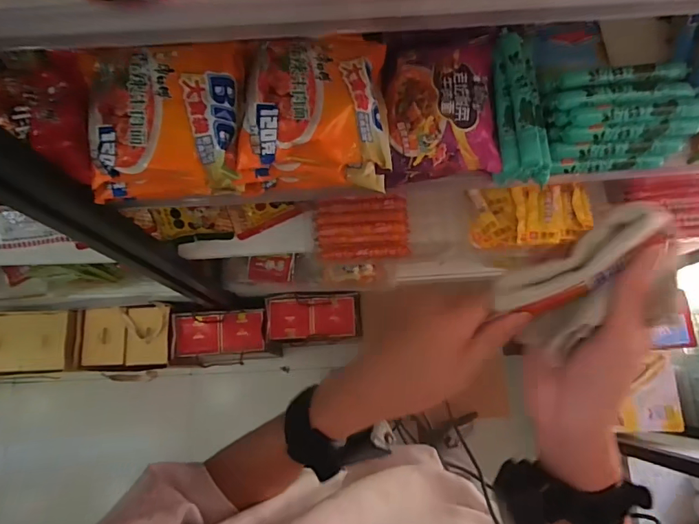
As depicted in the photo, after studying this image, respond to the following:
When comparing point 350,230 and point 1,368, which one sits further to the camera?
point 1,368

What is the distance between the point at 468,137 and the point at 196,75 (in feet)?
1.015

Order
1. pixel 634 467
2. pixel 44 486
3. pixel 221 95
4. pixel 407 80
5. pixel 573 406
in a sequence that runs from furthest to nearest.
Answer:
1. pixel 44 486
2. pixel 634 467
3. pixel 407 80
4. pixel 221 95
5. pixel 573 406

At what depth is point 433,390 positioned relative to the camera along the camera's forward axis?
0.341m

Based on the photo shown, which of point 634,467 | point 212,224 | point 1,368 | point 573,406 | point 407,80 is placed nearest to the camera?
point 573,406

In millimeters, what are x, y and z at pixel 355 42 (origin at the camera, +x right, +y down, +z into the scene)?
(7, -250, 526)

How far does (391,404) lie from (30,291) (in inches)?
45.17

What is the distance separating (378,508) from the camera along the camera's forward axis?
43.4 cm

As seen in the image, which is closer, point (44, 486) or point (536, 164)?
point (536, 164)

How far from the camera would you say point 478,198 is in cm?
83.4

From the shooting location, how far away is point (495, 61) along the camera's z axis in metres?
0.555

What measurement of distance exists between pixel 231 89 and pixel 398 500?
458 mm

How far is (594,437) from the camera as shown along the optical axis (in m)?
0.321

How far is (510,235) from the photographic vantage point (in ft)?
2.751

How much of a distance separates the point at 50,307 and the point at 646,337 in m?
1.349

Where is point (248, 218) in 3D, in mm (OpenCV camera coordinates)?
(-191, -82, 867)

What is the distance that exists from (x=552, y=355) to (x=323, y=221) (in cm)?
56.3

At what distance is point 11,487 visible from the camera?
1.589 meters

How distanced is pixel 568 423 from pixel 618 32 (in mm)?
623

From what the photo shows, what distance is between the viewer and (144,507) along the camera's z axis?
1.079 ft

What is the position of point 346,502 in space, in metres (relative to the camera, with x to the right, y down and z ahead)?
(-0.003, 0.221, 0.422)

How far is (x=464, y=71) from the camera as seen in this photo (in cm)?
55.0

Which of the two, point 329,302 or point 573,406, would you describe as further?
point 329,302
